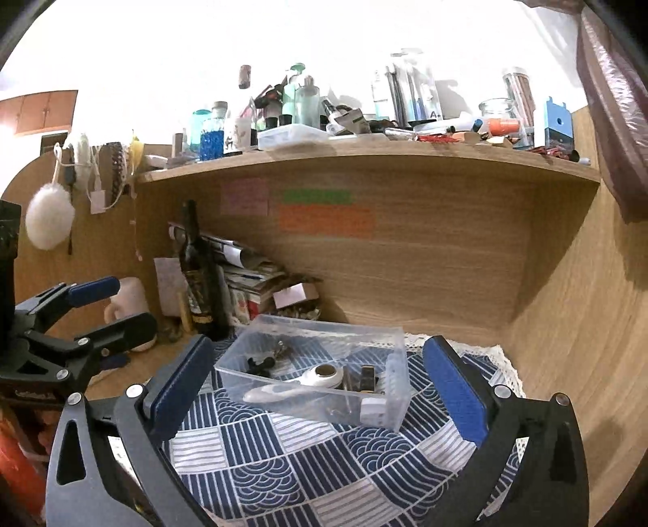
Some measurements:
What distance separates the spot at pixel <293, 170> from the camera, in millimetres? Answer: 428 mm
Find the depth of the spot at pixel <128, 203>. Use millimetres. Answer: 406 mm
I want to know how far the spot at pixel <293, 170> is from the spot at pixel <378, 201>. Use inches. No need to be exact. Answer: 7 in
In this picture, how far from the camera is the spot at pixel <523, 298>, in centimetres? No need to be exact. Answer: 35 cm
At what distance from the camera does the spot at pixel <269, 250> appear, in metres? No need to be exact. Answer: 0.57 m
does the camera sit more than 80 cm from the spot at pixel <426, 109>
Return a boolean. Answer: false
